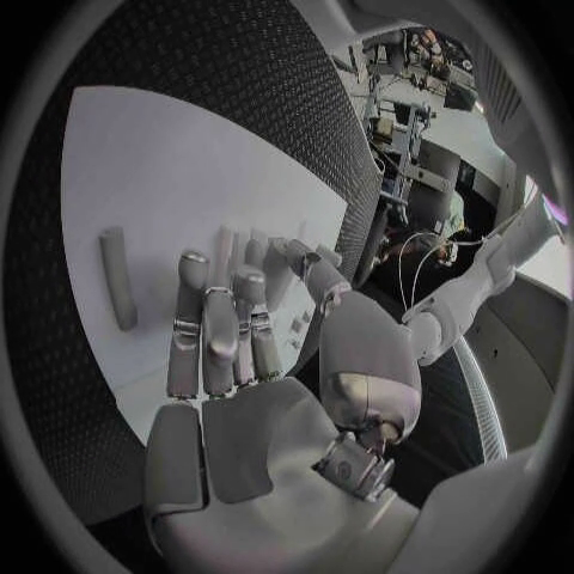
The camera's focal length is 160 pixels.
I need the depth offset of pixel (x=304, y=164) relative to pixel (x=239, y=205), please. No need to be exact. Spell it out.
four centimetres
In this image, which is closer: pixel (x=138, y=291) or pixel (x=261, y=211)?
pixel (x=138, y=291)
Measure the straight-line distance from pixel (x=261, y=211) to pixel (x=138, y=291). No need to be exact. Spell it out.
twelve centimetres
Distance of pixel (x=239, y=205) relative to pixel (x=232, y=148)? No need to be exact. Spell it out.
four centimetres
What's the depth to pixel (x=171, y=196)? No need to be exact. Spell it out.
eight centimetres
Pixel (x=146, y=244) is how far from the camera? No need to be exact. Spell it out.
eight centimetres
